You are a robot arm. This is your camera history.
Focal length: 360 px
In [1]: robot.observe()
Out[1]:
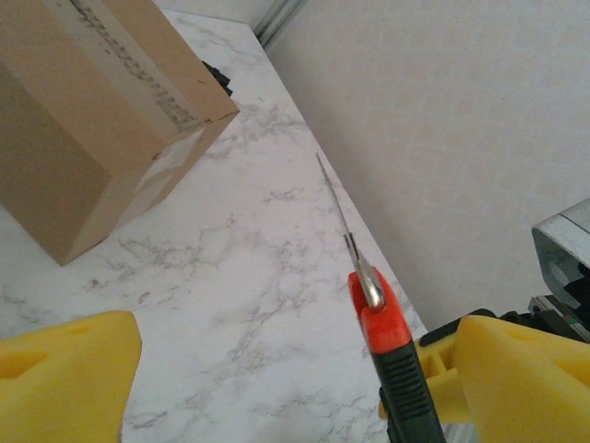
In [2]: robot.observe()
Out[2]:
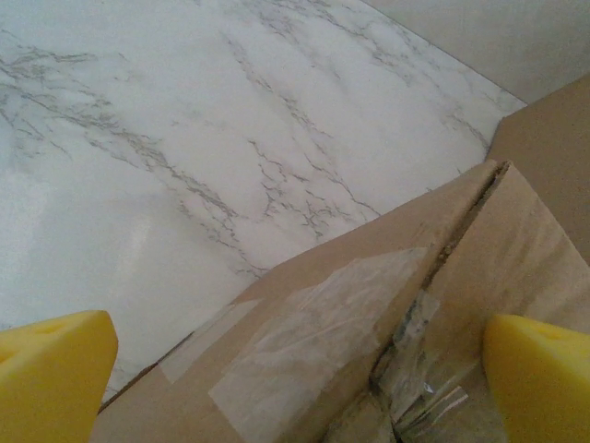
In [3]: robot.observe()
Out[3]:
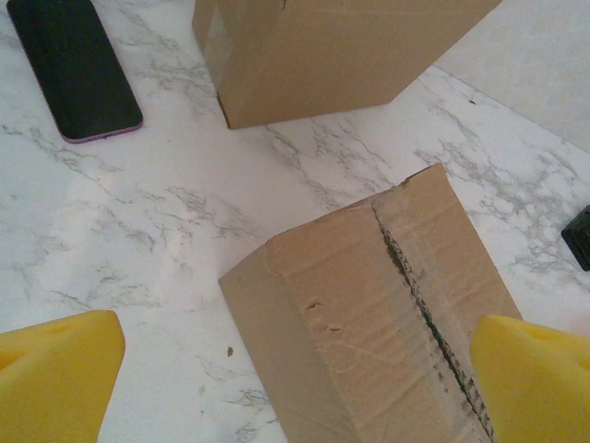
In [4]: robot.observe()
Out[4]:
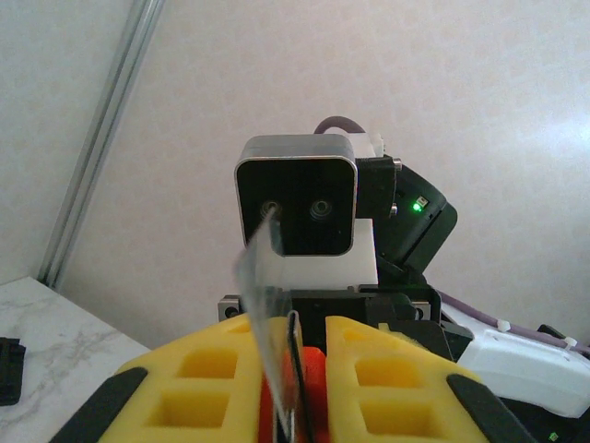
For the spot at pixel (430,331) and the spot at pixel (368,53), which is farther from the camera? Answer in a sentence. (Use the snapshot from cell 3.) Out of the spot at pixel (430,331) and the spot at pixel (368,53), the one further from the camera is the spot at pixel (368,53).
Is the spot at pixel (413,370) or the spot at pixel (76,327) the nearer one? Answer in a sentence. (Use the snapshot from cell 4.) Out of the spot at pixel (413,370) and the spot at pixel (76,327), closest to the camera is the spot at pixel (413,370).
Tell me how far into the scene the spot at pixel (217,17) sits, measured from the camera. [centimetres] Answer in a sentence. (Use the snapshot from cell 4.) As far as I can tell, the spot at pixel (217,17) is 67.6 cm from the camera.
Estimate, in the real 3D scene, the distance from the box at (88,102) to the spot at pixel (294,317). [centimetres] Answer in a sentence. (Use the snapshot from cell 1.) In the real scene, the box at (88,102) and the spot at pixel (294,317) are separated by 33.8 cm, point to point.
